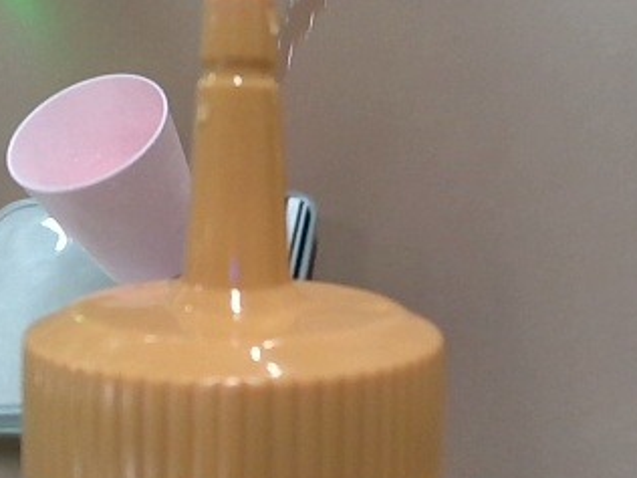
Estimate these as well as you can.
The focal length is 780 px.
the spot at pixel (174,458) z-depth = 0.085 metres.
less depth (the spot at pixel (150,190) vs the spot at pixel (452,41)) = The spot at pixel (150,190).
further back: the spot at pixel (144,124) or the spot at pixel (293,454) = The spot at pixel (144,124).
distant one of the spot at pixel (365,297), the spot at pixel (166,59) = The spot at pixel (166,59).
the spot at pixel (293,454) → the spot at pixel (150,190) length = 0.261 metres.
